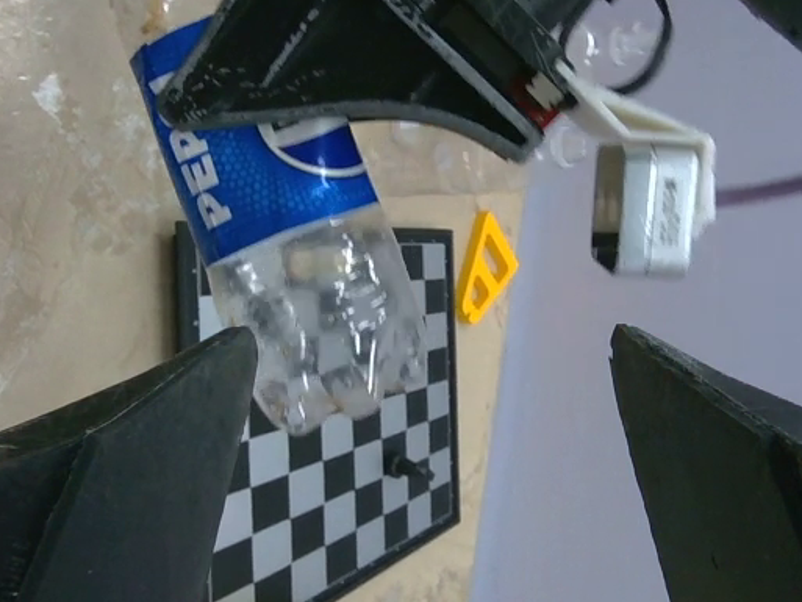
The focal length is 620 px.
Input: Hey, how would you shift the blue label near x=254, y=183 so it ends up where the bottle near x=291, y=233 is? Use the camera's left/right, up/down and forward/back. In inches, please.
Output: right 0.5 in, then down 0.6 in, then forward 0.1 in
Input: is the chessboard near x=319, y=516 farther from the camera than the blue label near x=254, y=183 or closer? select one please
[1] closer
[2] farther
Output: [2] farther
Input: Relative to the chessboard near x=319, y=516, is the gripper positioned on the left or the right in this image?
[1] left
[2] right
Output: [2] right
